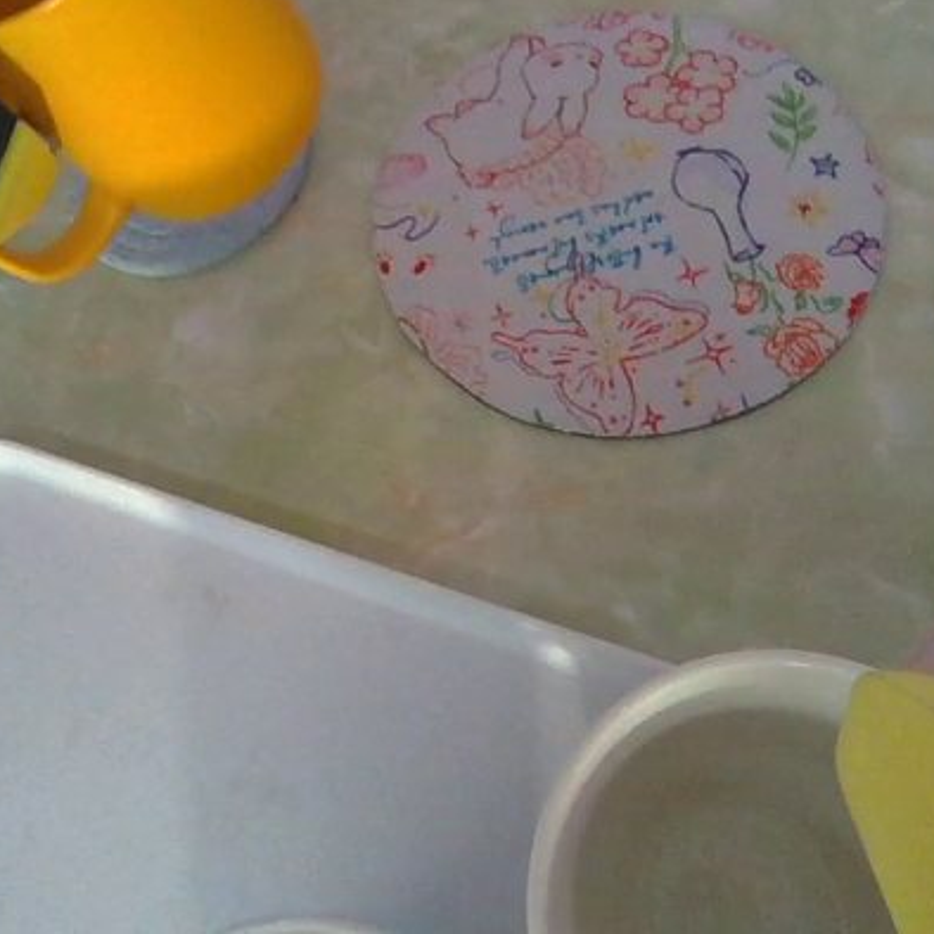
Question: Answer right or left: which side of the gripper is the white tray at (x=207, y=721) on in the image?
Answer: Left.

Question: When the white cup at (x=698, y=816) is moved to the white tray at (x=207, y=721), does it go right or left in the photo?
Answer: Left.

